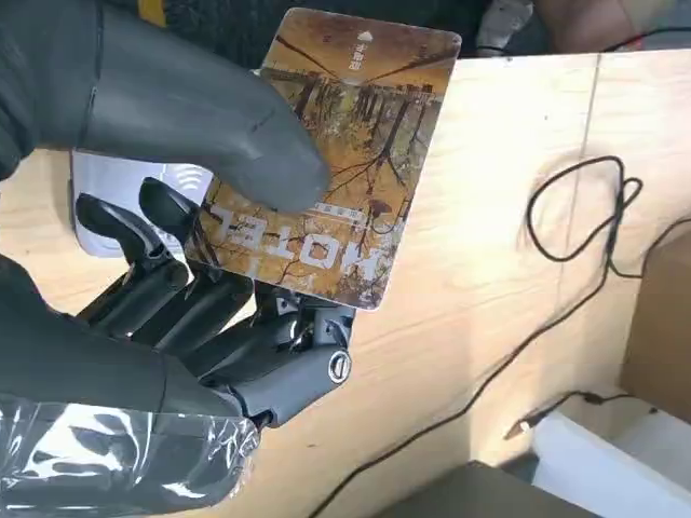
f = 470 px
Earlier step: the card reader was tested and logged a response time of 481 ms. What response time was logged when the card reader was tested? The logged response time was 481 ms.
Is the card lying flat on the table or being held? Being held
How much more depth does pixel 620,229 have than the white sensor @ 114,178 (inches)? around 13.3 inches
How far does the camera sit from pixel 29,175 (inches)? around 7.9 inches
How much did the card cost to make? Can't tell from the photo
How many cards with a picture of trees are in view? There is one card with a picture of trees.
